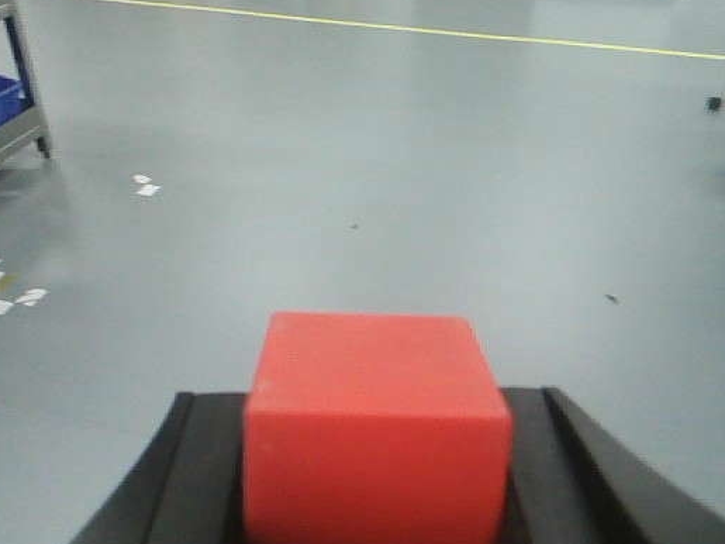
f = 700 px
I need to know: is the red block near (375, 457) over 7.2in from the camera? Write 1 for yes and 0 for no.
0
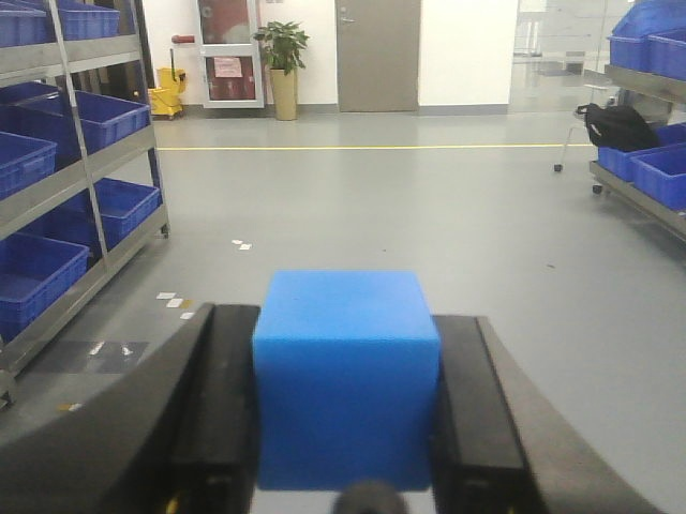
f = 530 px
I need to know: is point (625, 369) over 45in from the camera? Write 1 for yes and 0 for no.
1
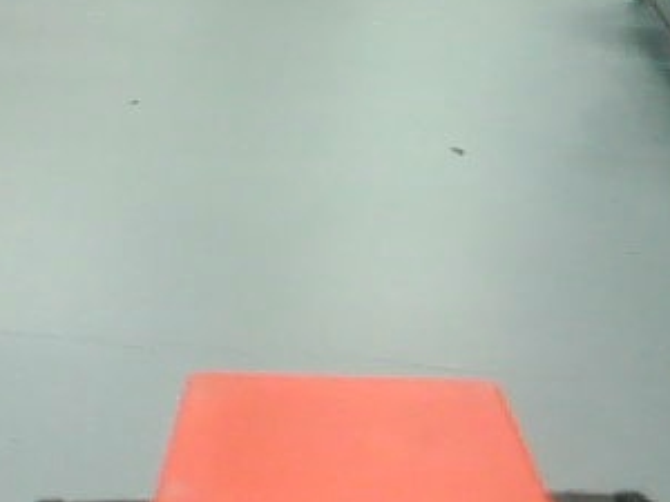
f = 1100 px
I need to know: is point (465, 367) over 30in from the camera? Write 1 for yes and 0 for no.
1
